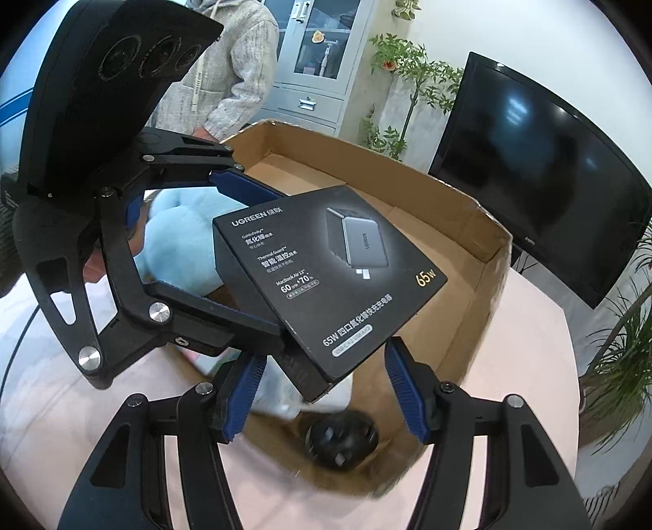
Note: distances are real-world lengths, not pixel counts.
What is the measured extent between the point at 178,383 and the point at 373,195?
0.345 m

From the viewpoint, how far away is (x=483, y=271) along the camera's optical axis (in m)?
0.286

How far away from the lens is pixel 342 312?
0.113 m

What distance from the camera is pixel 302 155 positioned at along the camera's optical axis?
0.369 meters

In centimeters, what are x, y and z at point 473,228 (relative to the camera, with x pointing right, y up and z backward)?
(18.9, 4.8, -27.8)

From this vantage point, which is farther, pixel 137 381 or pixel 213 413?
pixel 137 381

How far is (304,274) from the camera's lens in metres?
0.119

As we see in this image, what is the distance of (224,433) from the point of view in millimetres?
64

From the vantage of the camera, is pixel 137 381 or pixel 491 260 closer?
pixel 137 381

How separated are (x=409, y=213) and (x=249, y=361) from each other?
0.302 meters

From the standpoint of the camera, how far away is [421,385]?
84 mm

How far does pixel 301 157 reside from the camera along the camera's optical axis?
0.372 metres

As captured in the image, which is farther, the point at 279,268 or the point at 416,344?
the point at 416,344

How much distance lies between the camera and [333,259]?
12.9cm

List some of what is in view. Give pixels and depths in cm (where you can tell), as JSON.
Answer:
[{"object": "pink-covered table", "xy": [530, 347]}, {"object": "black UGREEN charger box", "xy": [326, 277], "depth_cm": 12.1}, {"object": "open cardboard carton", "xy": [469, 212], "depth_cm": 26.8}, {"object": "grey sweater", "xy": [228, 73], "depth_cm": 52.5}, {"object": "light blue plush toy", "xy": [179, 228], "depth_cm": 21.6}, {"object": "metal cabinet", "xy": [318, 61]}]

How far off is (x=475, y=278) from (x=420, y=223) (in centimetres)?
10.6

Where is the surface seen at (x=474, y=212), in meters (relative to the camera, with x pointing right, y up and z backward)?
(0.182, 0.066, -0.262)

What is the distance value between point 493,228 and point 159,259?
370 millimetres
